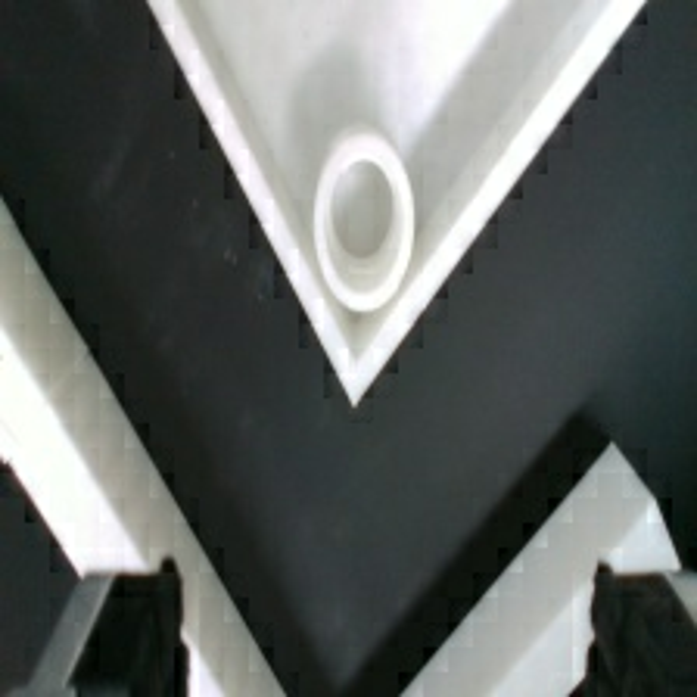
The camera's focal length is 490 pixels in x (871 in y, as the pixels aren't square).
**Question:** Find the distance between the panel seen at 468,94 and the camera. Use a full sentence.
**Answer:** Along the camera's viewing axis, the panel seen at 468,94 is 17.7 centimeters out.

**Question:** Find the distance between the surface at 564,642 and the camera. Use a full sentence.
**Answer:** Along the camera's viewing axis, the surface at 564,642 is 18.9 centimeters out.

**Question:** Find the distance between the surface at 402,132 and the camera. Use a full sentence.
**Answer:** Along the camera's viewing axis, the surface at 402,132 is 17.8 centimeters out.

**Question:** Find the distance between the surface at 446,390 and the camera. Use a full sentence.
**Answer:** Along the camera's viewing axis, the surface at 446,390 is 19.8 centimeters out.

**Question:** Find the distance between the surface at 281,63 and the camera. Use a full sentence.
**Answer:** Along the camera's viewing axis, the surface at 281,63 is 17.2 centimeters out.

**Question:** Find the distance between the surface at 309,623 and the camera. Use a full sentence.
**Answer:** Along the camera's viewing axis, the surface at 309,623 is 21.4 centimeters out.

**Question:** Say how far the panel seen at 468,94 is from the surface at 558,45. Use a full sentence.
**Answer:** Going straight from the panel seen at 468,94 to the surface at 558,45 covers 3.0 centimeters.

